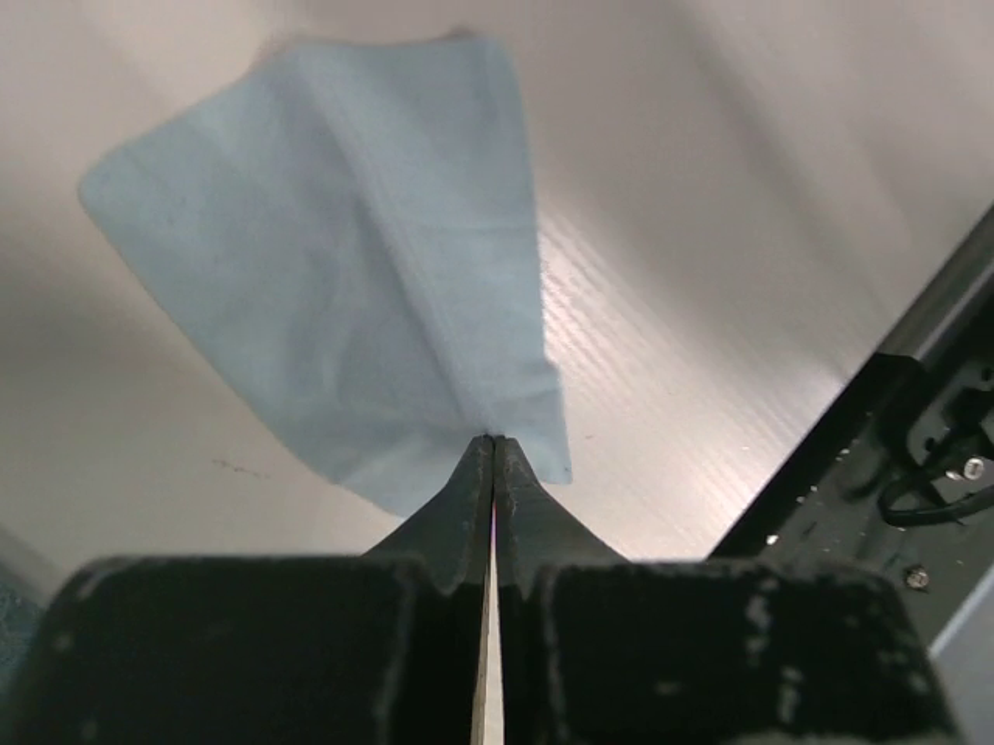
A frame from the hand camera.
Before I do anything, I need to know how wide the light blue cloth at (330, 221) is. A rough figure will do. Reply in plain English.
The light blue cloth at (330, 221) measures 109 mm across.

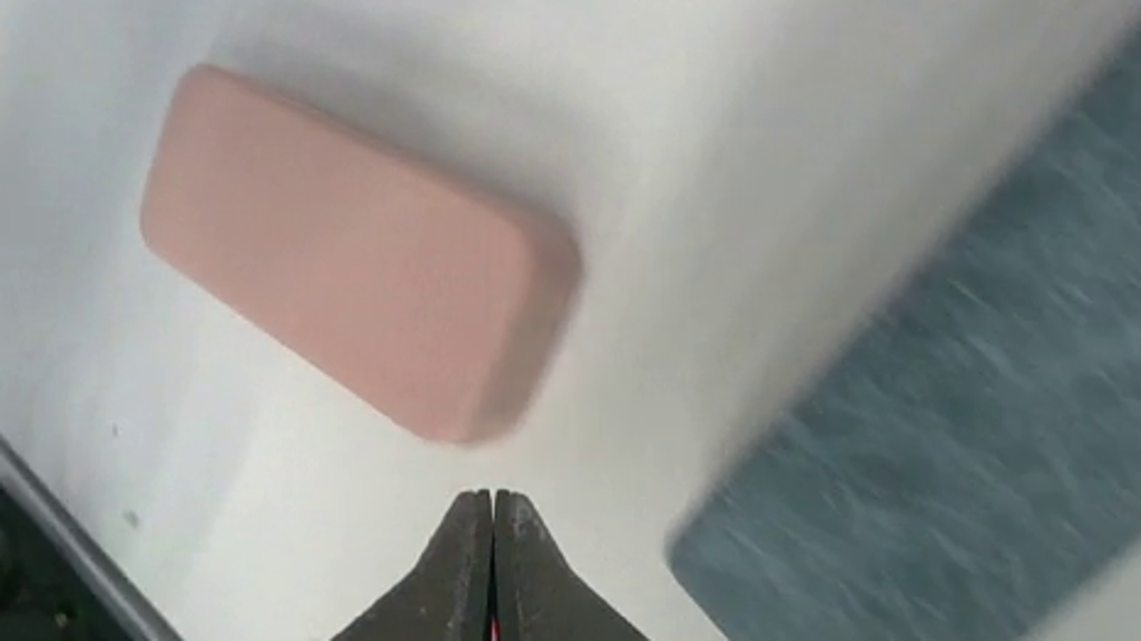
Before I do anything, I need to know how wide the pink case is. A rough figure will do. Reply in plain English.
The pink case measures 68 mm across.

